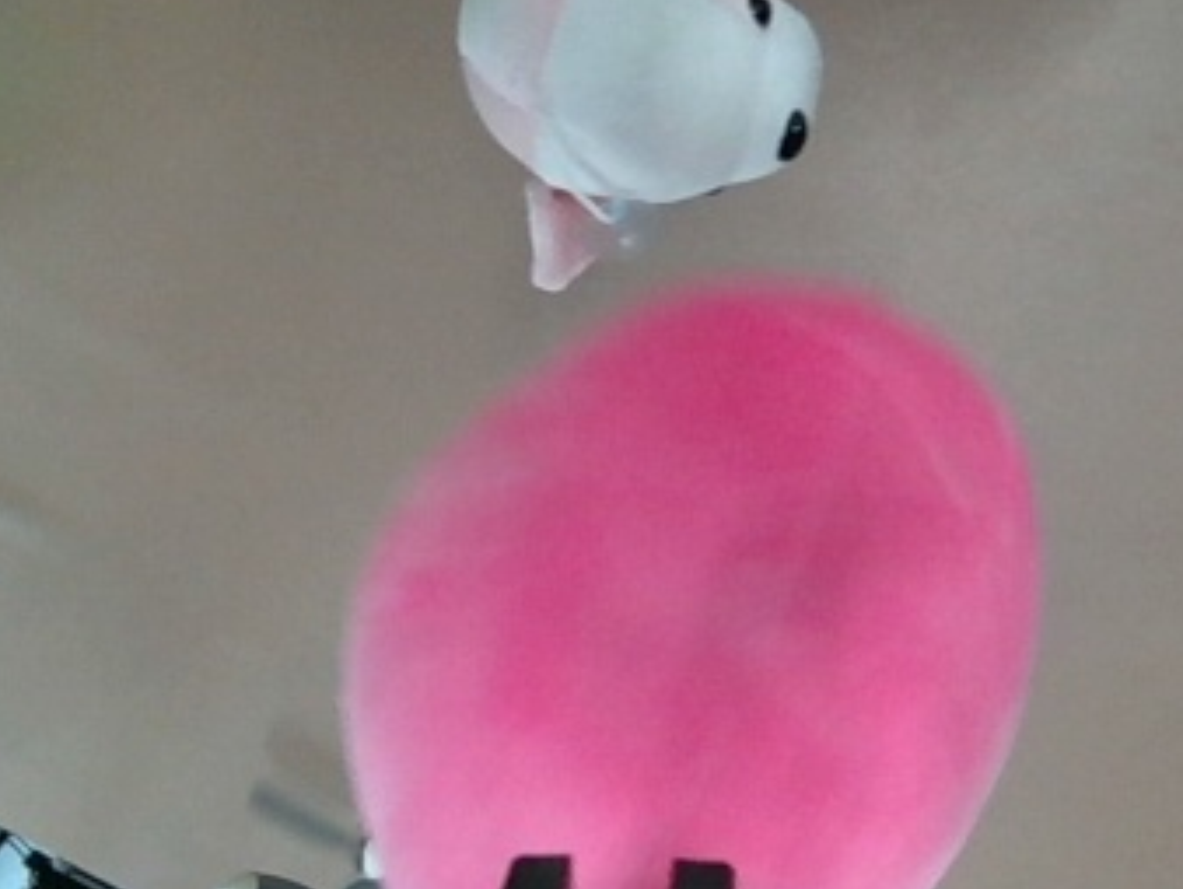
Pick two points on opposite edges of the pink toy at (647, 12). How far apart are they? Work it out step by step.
Physical size ≈ 9.2 cm
Endpoints: (461, 28), (786, 1)
Size in the image = √((786 - 461)² + (28 - 1)²) = 326 px
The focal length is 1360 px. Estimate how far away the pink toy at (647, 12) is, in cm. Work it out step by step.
Distance = focal length × physical size / size in the image = 1360 × 9.2 / 326 = 38.4 cm
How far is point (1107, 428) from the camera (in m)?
0.607
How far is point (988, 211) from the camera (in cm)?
55.4
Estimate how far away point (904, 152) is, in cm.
54.9
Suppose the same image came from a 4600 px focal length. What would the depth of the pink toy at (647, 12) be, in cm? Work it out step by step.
Distance = focal length × physical size / size in the image = 4600 × 9.2 / 326 = 129.8 cm
